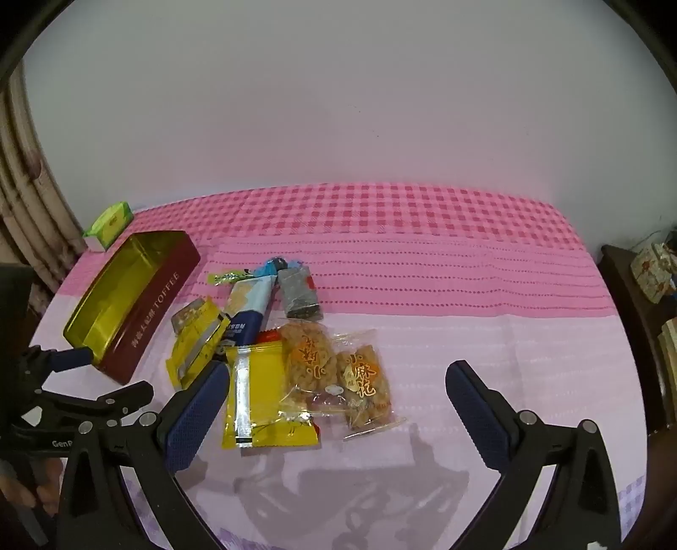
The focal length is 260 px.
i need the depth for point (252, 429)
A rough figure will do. Approximately 17 centimetres
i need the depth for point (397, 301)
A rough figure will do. Approximately 27 centimetres
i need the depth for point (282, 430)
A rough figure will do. Approximately 17 centimetres
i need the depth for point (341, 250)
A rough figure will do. Approximately 33 centimetres
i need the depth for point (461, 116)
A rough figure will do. Approximately 32 centimetres
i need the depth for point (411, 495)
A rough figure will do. Approximately 15 centimetres
